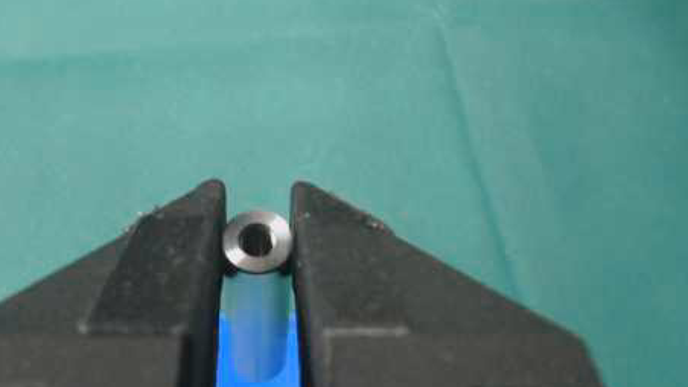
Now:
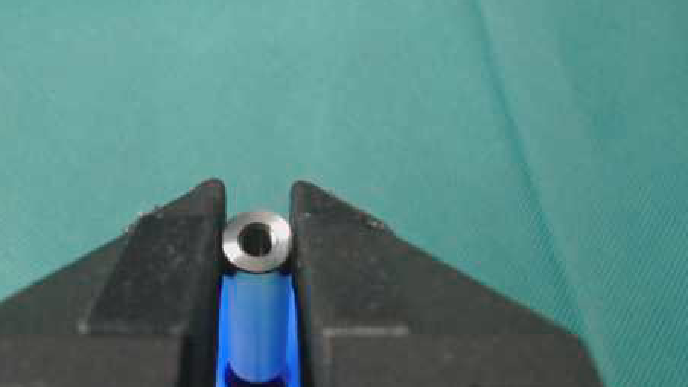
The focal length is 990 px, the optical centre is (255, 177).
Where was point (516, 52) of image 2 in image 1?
[491, 132]
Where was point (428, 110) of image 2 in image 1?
[409, 187]
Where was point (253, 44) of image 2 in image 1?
[248, 126]
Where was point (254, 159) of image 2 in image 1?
hidden
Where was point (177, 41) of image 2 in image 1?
[177, 123]
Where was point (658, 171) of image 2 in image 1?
[621, 243]
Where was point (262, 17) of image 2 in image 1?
[256, 100]
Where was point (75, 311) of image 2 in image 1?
on the gripper
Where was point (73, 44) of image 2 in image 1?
[82, 126]
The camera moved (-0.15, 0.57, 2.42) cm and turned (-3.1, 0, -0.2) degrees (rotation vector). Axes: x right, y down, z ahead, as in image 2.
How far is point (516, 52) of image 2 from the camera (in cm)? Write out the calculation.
In image 1: (491, 132)
Lens distortion: small
With the camera's turn undone = (491, 132) rotated by (3.1, 0, 0.2) degrees = (492, 79)
Disparity in y = 79 − 52 = 27 px
Pixels from centre = 79 − 177 = -98 px
Depth = (focal length × move down − pixels from centre × move ahead) / disparity = (990 × 0.57 − (-98) × 2.42) / 27 = (564.3 − (-237.16)) / 27 = 801.46 / 27 = 29.7 cm
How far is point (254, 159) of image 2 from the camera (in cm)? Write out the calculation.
In image 1: hidden, so can't triangulate
Depth by eye ≈ 28.3 cm
